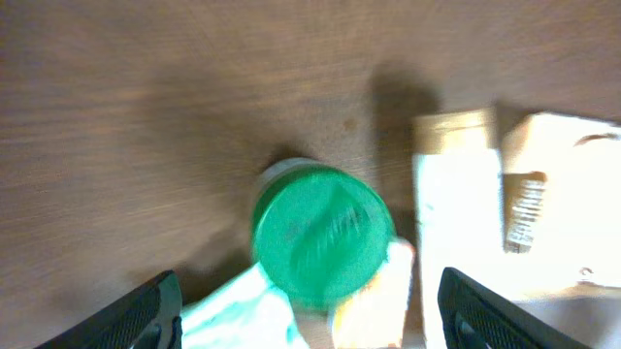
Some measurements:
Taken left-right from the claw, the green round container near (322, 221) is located 0.2 inches to the right.
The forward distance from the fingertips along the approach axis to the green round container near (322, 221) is 1.9 inches.
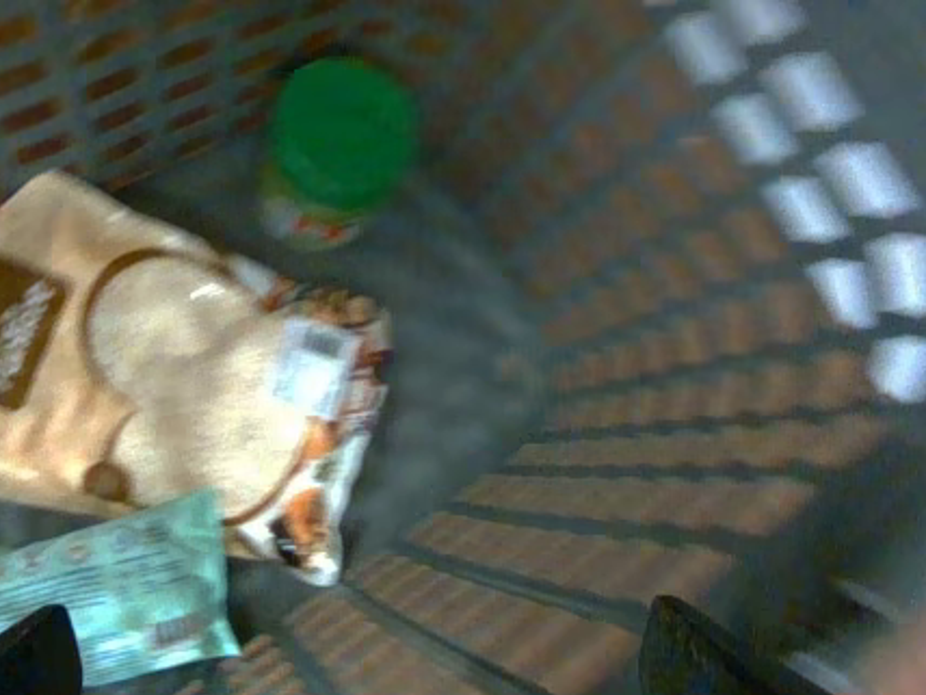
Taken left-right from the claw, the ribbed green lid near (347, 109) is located 0.3 inches to the left.
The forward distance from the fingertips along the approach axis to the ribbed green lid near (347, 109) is 11.0 inches.
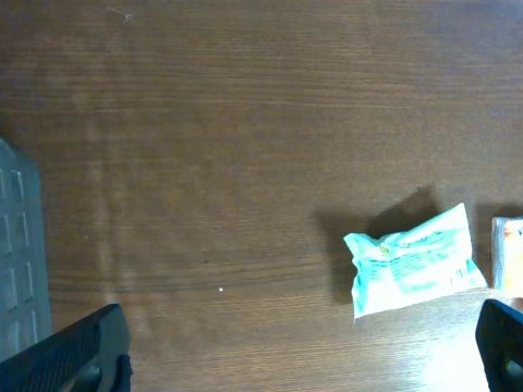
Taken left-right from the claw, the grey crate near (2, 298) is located 7.8 inches to the left.
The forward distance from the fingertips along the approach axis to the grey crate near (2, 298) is 4.2 inches.
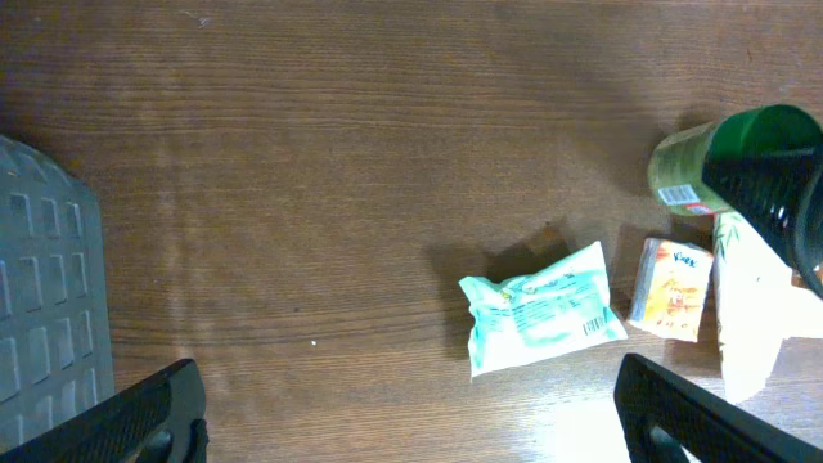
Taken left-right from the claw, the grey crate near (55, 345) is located 7.9 inches to the left.
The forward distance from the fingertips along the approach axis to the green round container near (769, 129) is 7.4 inches.
